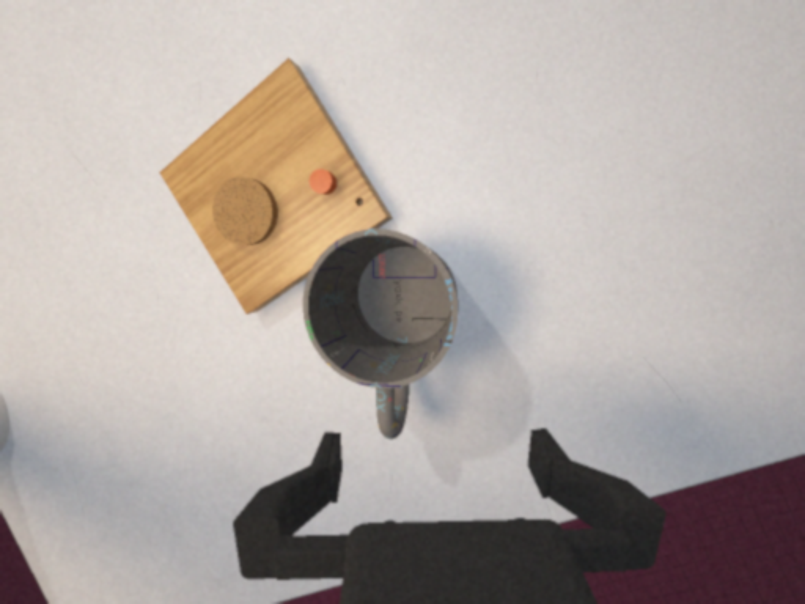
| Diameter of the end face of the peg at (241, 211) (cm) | 4.1 |
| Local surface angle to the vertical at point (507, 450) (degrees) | 90 |
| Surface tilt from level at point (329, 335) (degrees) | 84 |
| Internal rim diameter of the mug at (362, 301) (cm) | 7.1 |
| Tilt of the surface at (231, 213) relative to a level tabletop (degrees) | 0 |
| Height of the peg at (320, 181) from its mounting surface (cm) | 0.9 |
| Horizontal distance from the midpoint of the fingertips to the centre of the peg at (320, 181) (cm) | 13.8 |
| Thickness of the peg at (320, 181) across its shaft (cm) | 1.4 |
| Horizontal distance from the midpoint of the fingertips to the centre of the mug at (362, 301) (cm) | 5.7 |
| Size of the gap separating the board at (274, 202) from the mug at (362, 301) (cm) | 1.1 |
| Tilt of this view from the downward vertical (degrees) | 16 |
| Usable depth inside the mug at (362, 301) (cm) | 5.8 |
